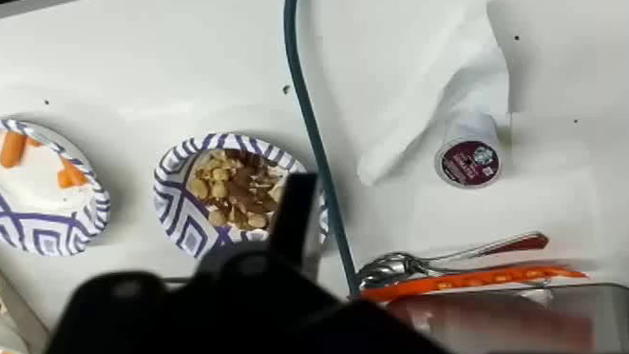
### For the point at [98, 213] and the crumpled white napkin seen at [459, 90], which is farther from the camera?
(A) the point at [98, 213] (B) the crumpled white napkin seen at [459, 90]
(A) the point at [98, 213]

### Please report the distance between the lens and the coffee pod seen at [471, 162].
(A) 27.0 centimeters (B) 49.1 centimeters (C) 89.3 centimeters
(B) 49.1 centimeters

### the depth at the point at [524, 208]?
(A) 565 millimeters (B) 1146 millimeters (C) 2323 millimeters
(A) 565 millimeters

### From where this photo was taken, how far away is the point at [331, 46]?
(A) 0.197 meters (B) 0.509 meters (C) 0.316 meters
(B) 0.509 meters

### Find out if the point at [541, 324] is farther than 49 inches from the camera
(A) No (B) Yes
(A) No

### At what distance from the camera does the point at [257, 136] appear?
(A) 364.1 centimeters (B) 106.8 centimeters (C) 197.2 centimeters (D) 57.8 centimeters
(D) 57.8 centimeters

